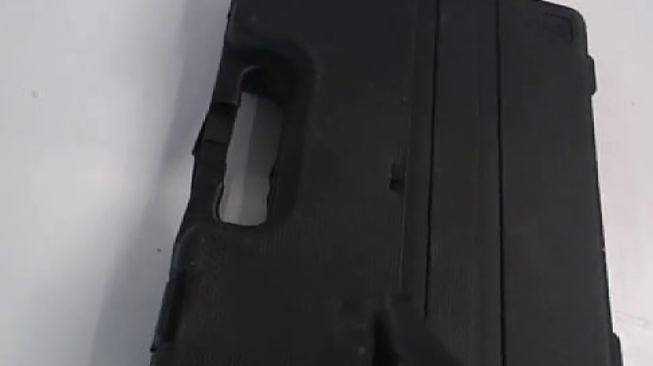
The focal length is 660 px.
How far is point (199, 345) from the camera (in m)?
0.27
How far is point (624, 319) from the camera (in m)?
0.40
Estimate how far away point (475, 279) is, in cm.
31.9
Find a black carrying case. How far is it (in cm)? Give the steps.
Pixel: (435, 172)
Edge pixels: (193, 176), (600, 206)
Apparent span = sqrt((600 - 193)^2 + (206 - 176)^2) = 408 px
Physical span ≈ 21.4 cm
Depth = focal length * physical span / apparent span = 660 * 21.4 / 408 = 34.6 cm
